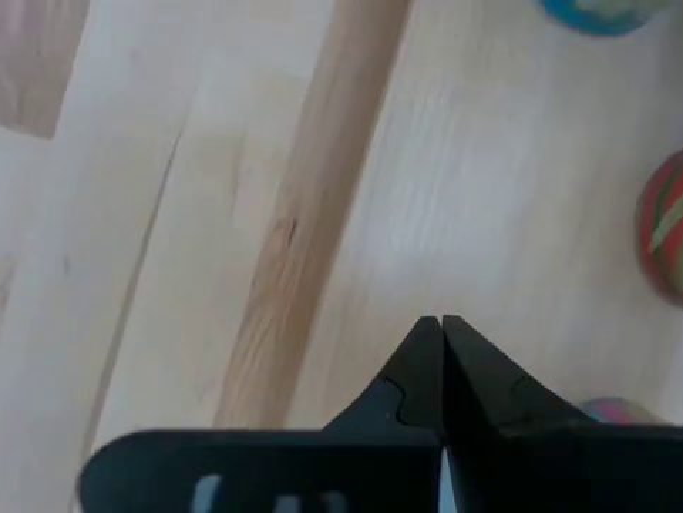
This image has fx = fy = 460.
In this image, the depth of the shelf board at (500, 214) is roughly 7 inches.
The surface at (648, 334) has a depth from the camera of 7 inches.
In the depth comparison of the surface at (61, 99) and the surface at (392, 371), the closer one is the surface at (392, 371).
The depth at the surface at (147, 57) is 8 inches.
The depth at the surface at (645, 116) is 7 inches.
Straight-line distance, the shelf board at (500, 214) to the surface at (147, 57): 6 inches.
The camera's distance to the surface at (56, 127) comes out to 8 inches.
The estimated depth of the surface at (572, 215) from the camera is 7 inches.
